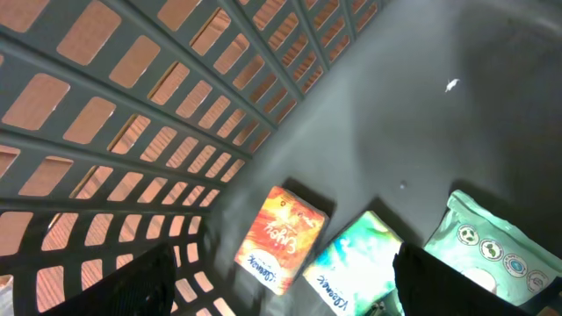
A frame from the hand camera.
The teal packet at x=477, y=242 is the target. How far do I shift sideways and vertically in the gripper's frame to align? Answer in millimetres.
Right 130 millimetres, down 61 millimetres.
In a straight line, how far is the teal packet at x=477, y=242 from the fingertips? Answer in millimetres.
162 millimetres.
